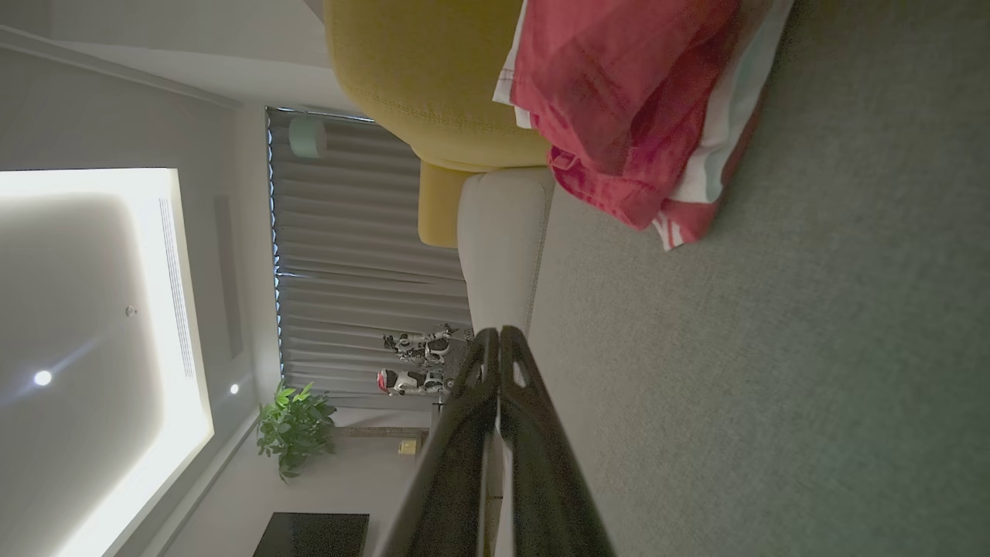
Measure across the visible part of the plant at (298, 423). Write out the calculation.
Physical size ≈ 71.4 cm
Edges: (265, 453), (327, 397)
Apparent size = √((327 - 265)² + (453 - 397)²) = 84 px
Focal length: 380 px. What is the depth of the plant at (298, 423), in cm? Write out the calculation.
Distance from the camera = focal length × physical size / apparent size = 380 × 71.4 / 84 = 323.0 cm
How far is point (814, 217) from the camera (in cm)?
12.2
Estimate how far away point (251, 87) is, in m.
2.37
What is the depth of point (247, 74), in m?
1.91
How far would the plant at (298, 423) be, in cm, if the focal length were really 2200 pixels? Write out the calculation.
Distance from the camera = focal length × physical size / apparent size = 2200 × 71.4 / 84 = 1870.0 cm
